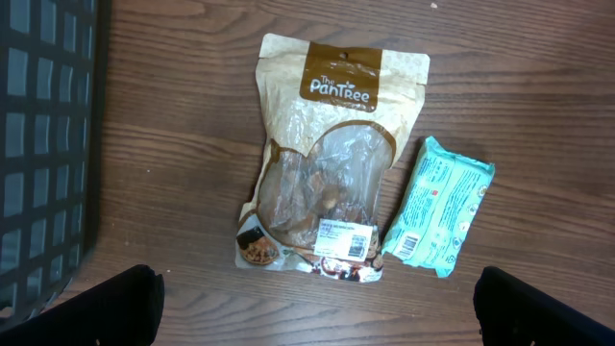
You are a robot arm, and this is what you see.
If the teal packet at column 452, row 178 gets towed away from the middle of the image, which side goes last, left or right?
left
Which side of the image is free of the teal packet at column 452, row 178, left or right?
left
